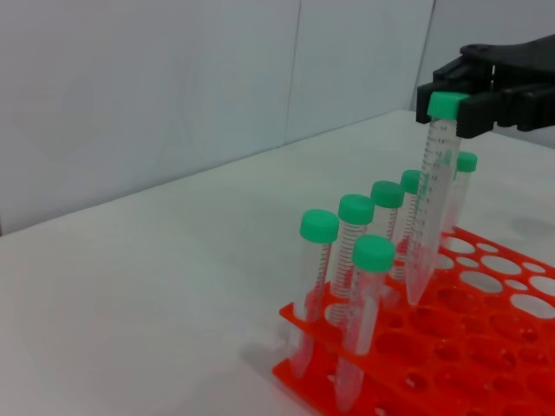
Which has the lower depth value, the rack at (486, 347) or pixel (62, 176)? the rack at (486, 347)
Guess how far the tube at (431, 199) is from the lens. about 12.1in
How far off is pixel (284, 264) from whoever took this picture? about 18.1in
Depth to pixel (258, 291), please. about 16.5in
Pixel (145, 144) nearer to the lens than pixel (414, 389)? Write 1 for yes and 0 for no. 0
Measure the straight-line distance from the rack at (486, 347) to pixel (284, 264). about 7.3in
